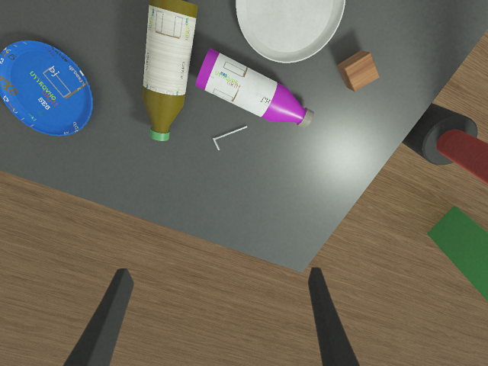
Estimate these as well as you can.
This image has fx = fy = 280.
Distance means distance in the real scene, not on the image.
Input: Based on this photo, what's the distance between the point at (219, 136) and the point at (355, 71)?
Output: About 235 mm.
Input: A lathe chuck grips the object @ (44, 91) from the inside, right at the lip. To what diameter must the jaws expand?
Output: About 141 mm.
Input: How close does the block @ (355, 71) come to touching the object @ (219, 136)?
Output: About 170 mm.
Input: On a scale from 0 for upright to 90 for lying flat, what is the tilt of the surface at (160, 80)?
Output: About 89 deg.
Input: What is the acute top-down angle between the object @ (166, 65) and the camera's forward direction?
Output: About 14 deg.
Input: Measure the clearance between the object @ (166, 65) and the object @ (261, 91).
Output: About 14 mm.
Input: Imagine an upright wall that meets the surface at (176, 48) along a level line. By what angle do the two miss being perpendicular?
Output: About 30 deg.
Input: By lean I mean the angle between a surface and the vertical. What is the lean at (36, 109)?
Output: About 90 deg.
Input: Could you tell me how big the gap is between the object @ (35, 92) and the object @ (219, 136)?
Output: About 198 mm.
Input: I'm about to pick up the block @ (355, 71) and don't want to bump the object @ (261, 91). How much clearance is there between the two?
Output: About 64 mm.
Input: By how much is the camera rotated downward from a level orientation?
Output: About 61 deg.
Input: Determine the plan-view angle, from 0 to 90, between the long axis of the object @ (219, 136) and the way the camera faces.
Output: About 69 deg.
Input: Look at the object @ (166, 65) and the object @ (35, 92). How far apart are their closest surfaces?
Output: About 87 mm.
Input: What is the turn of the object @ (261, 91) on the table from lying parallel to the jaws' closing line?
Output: About 26 deg.
